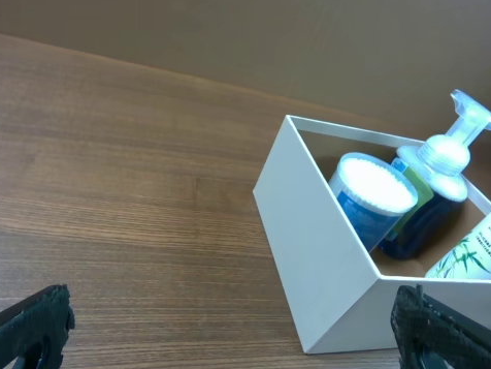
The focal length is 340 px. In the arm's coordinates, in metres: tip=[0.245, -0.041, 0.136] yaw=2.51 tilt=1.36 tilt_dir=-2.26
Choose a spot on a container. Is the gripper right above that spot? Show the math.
Container: pixel (317, 245)
Spot straight below the gripper: below the picture
Gap right in the picture ~ 0.091 m
Gap up in the picture ~ 0.115 m
Picture right, in the arm's axes = (cos(yaw), sin(yaw)) = (cos(2.51), sin(2.51)) = (-0.807, 0.590)
Picture up, in the arm's axes = (-sin(yaw), cos(yaw)) = (-0.590, -0.807)
Move = gap right * picture right + gap up * picture up = 0.091 * (-0.807, 0.590) + 0.115 * (-0.590, -0.807) = (-0.141, -0.039) m
Target = tip + move = (0.245, -0.041) + (-0.141, -0.039) = (0.104, -0.080) m
Length of the move = sqrt((-0.141)**2 + (-0.039)**2) = 0.146 m
Lined up (within 0.02 m)? 0.146 >= 0.02, so no
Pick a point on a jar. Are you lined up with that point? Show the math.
Jar: pixel (372, 198)
Spot straight below the gripper: below the picture
Gap right in the picture ~ 0.151 m
Gap up in the picture ~ 0.173 m
Picture right, in the arm's axes = (cos(yaw), sin(yaw)) = (cos(2.51), sin(2.51)) = (-0.807, 0.590)
Picture up, in the arm's axes = (-sin(yaw), cos(yaw)) = (-0.590, -0.807)
Move = gap right * picture right + gap up * picture up = 0.151 * (-0.807, 0.590) + 0.173 * (-0.590, -0.807) = (-0.224, -0.051) m
Target = tip + move = (0.245, -0.041) + (-0.224, -0.051) = (0.021, -0.092) m
Length of the move = sqrt((-0.224)**2 + (-0.051)**2) = 0.230 m
Lined up (within 0.02 m)? 0.230 >= 0.02, so no
